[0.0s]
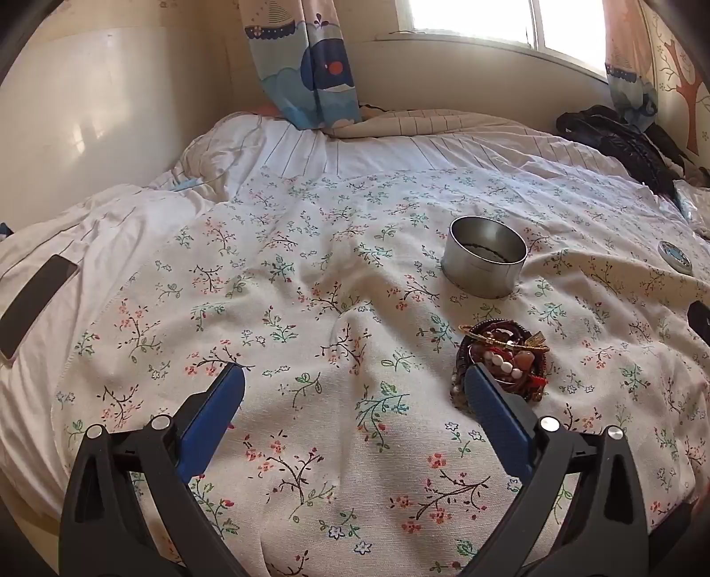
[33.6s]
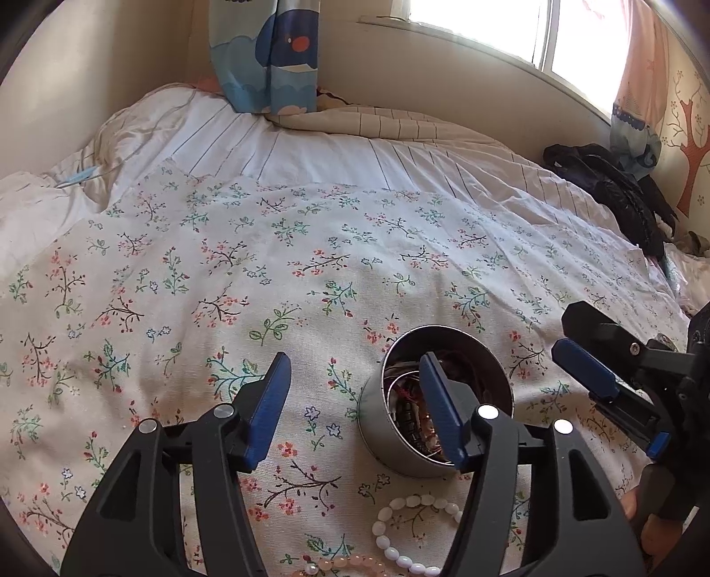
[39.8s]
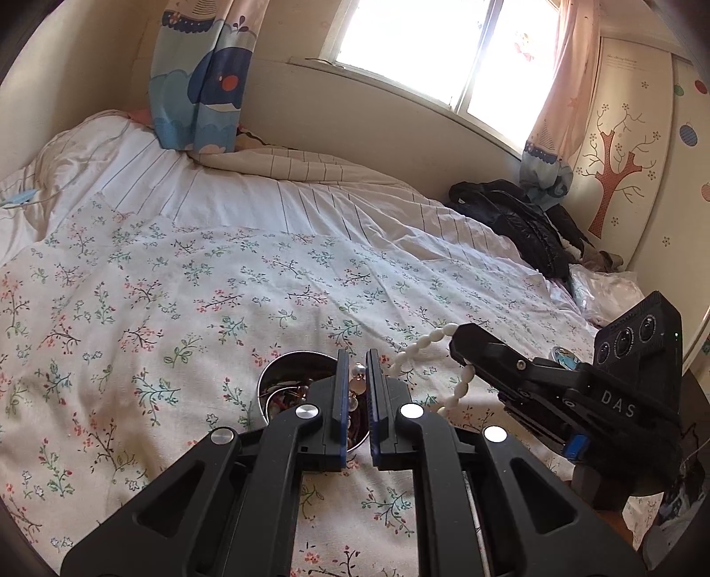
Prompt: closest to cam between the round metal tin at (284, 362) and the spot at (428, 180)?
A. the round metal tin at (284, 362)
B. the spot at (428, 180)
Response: A.

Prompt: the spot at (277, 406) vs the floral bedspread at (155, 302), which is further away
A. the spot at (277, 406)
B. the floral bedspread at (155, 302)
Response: B.

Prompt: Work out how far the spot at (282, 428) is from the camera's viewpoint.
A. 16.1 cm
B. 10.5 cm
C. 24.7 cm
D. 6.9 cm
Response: D.

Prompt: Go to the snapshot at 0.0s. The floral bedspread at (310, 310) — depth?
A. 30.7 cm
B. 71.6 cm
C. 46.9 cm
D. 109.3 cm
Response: A.

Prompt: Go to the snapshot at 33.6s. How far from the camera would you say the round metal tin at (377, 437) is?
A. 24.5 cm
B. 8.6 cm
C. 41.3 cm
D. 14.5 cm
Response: D.

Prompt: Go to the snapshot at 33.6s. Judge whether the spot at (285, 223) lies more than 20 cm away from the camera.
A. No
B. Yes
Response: B.

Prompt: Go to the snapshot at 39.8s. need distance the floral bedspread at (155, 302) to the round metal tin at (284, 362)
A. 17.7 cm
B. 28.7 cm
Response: A.

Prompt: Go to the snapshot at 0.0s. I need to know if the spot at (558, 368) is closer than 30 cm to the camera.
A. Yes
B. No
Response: A.

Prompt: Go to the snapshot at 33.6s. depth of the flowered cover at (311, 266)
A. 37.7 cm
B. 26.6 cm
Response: B.

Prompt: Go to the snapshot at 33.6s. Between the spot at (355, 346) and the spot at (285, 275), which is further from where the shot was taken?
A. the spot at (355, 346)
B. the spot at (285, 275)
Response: B.

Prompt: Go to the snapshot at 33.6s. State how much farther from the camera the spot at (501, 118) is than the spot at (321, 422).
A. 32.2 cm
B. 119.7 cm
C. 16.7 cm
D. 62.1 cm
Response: D.

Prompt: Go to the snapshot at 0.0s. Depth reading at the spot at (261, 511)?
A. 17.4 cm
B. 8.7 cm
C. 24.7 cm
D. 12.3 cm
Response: D.

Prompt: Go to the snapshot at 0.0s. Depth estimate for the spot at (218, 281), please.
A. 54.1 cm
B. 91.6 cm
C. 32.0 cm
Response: C.

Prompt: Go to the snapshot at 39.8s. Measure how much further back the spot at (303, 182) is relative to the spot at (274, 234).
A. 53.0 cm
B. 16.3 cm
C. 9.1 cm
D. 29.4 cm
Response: D.

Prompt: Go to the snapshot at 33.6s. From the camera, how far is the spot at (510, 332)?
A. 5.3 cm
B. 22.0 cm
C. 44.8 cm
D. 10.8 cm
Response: B.

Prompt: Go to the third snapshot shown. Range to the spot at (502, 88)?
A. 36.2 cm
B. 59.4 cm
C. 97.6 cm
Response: C.

